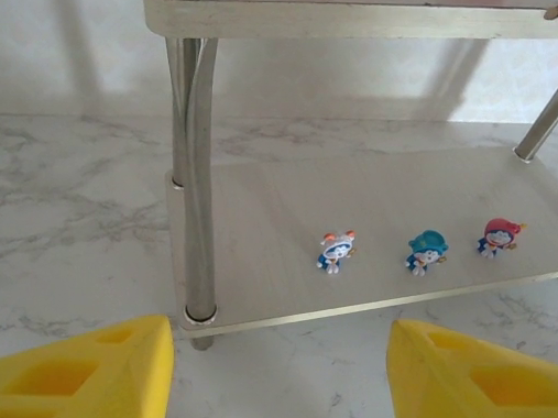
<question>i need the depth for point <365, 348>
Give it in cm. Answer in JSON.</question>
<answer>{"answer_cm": 45.1}</answer>
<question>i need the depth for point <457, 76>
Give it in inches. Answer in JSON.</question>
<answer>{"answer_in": 26.2}</answer>
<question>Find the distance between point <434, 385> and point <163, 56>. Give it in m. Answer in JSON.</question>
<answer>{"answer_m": 0.585}</answer>
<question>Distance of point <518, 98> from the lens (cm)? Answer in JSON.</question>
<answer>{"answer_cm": 71.7}</answer>
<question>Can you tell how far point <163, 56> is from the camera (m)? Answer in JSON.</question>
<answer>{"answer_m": 0.574}</answer>
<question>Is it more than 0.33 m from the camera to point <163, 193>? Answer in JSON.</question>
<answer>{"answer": true}</answer>
